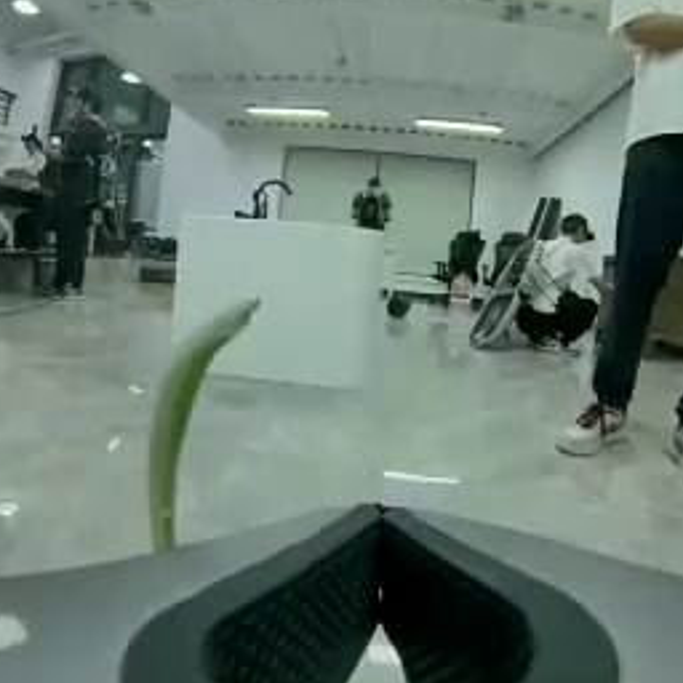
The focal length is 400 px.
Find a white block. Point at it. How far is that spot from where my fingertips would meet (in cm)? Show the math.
Where the fingertips would meet: pixel (363, 498), depth ~ 10.7 cm
White block: pixel (316, 276), depth ~ 132.5 cm
Forward = object depth - fingertip depth = 132.5 - 10.7 = 121.8 cm
Right of the fingertips ~ -23.4 cm
Down from the fingertips ~ -16.5 cm
Total distance = sqrt(forward**2 + right**2 + down**2) = sqrt(121.8**2 + (-23.4)**2 + (-16.5)**2) = 125.1 cm
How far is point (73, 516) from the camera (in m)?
0.512
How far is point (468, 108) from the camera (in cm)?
481.5
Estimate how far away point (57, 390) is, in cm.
98.8
